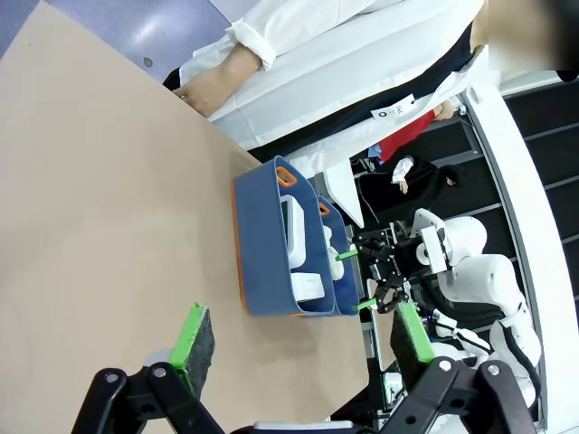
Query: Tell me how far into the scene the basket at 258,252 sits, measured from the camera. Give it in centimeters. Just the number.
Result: 51.7
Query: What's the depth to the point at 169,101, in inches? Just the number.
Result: 18.7
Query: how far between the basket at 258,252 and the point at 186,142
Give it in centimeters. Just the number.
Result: 20.9
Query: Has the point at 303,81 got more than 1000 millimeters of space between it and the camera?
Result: No
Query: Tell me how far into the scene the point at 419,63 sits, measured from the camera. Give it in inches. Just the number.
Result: 23.0
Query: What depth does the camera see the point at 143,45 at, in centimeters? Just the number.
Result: 162.8
